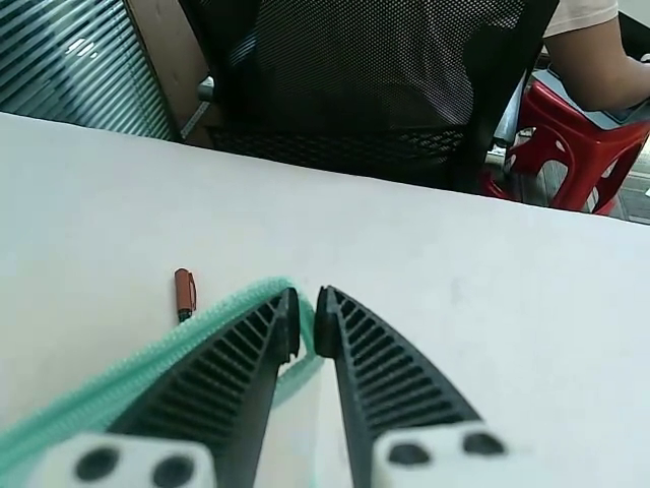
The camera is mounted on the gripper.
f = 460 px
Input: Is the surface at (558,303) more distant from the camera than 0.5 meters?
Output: no
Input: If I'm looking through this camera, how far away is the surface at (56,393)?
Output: The depth is 0.335 meters.
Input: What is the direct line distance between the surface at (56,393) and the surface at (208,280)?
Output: Best guess: 0.136 meters.
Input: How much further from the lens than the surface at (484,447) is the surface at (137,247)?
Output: Around 0.334 meters deeper.
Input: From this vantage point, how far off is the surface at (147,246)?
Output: The surface at (147,246) sits about 0.413 meters away.
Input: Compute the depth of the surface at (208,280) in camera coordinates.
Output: Around 0.392 meters.
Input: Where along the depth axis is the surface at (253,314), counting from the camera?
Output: Close to 0.127 meters.
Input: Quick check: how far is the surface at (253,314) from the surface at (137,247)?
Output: ~0.326 meters
